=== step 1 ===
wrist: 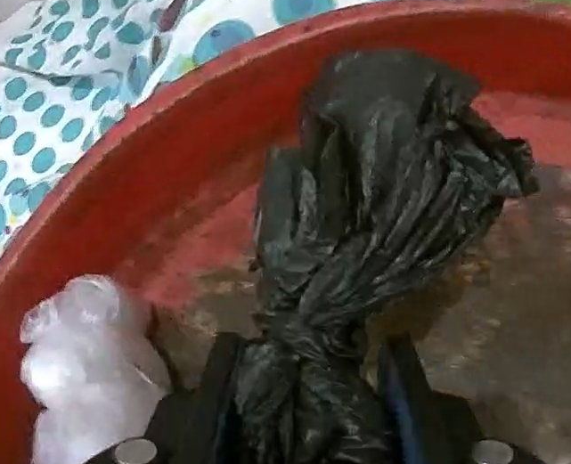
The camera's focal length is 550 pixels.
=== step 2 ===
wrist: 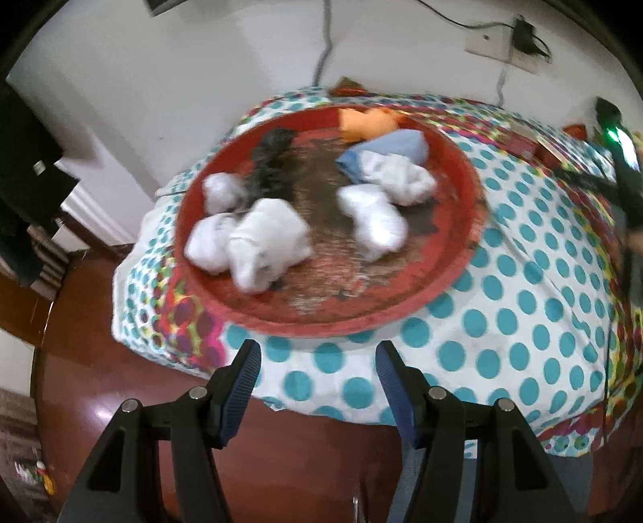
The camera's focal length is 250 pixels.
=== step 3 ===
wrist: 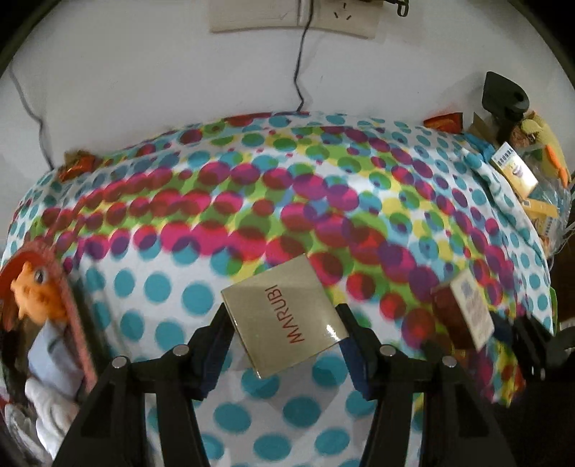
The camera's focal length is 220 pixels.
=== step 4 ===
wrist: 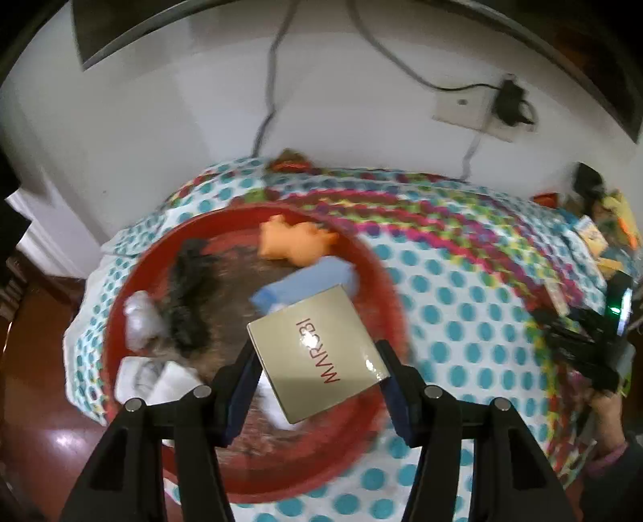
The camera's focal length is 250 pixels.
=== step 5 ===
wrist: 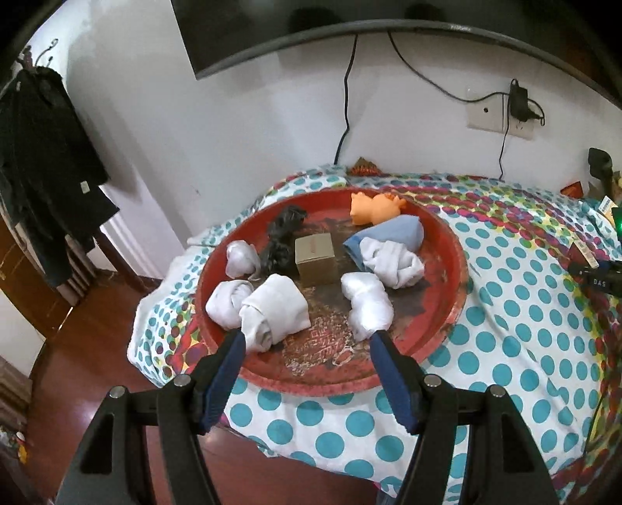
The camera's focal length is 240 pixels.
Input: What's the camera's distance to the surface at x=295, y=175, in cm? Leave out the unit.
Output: 49
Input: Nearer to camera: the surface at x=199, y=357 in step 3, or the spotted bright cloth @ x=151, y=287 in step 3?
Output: surface at x=199, y=357 in step 3
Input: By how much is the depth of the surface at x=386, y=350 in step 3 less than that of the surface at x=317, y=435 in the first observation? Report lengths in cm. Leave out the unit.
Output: 2
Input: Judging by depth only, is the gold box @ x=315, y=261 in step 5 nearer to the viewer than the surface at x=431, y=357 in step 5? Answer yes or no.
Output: no
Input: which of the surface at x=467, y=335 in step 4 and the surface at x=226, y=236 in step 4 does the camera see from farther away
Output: surface at x=226, y=236 in step 4
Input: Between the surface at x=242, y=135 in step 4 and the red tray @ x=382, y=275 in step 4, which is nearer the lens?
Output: red tray @ x=382, y=275 in step 4
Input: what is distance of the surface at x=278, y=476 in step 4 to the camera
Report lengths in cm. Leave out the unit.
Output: 16
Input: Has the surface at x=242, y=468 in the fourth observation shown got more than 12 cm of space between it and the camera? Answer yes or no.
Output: yes
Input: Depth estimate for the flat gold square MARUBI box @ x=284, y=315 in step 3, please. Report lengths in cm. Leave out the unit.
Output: 9
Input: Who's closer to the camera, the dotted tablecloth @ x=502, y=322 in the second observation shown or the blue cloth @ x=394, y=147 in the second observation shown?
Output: dotted tablecloth
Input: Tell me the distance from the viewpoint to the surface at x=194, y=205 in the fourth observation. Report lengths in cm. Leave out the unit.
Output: 33
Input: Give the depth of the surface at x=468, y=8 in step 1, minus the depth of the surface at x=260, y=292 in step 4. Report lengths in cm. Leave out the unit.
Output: -9
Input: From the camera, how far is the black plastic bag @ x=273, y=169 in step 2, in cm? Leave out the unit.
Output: 25
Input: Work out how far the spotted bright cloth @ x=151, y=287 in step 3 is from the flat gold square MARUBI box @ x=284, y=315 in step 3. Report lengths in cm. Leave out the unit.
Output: 12
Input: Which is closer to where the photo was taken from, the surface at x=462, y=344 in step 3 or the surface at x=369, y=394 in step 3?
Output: surface at x=369, y=394 in step 3
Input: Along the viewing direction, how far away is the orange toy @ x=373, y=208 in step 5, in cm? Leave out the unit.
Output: 32
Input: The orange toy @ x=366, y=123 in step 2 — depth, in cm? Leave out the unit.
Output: 26
